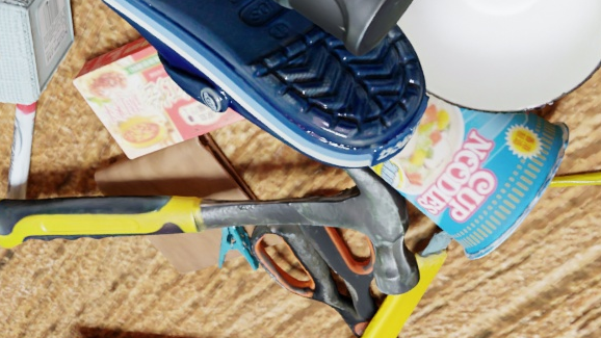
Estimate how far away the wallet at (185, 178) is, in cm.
71.4
